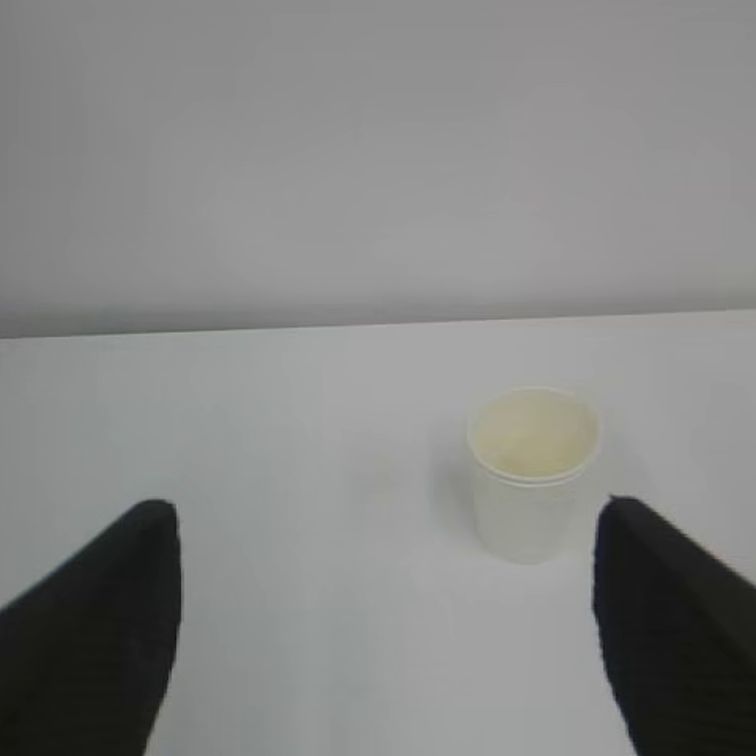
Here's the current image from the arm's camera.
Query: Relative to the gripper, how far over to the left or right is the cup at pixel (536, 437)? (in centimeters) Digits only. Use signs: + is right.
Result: 9.3
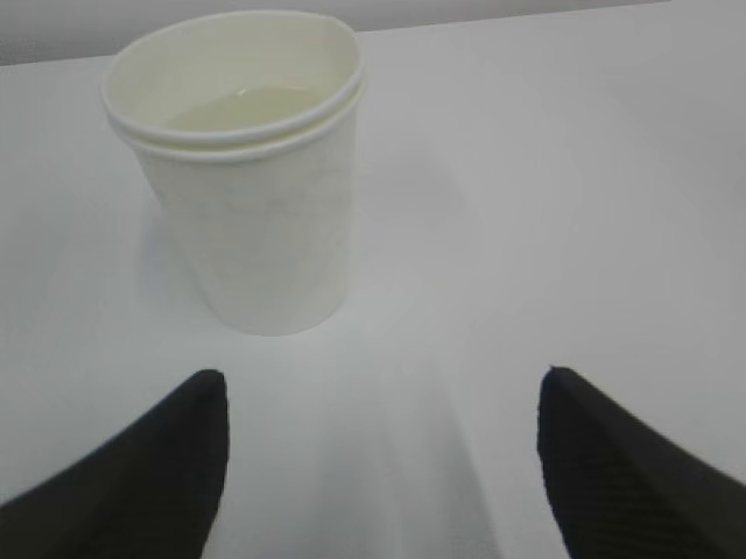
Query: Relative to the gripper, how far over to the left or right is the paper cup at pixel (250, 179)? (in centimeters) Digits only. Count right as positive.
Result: -3.3
